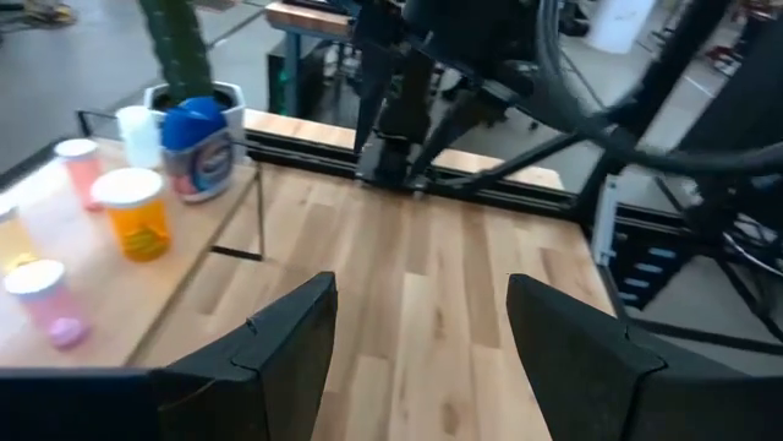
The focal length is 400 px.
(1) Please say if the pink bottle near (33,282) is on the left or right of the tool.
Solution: For the pink bottle near (33,282), it's left.
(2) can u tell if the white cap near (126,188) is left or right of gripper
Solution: From what I can see, left.
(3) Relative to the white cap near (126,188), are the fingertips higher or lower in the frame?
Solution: The fingertips are lower in the frame.
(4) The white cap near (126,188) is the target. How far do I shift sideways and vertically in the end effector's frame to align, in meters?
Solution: It's 0.217 m left and 0.022 m down in the gripper's frame.
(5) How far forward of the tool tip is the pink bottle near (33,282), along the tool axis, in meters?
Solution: 0.109 m forward.
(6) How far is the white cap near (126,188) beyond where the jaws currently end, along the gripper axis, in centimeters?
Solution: Around 19.6 cm to go.
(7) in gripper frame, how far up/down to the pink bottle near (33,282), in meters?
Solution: The gripper should go 0.056 m down.
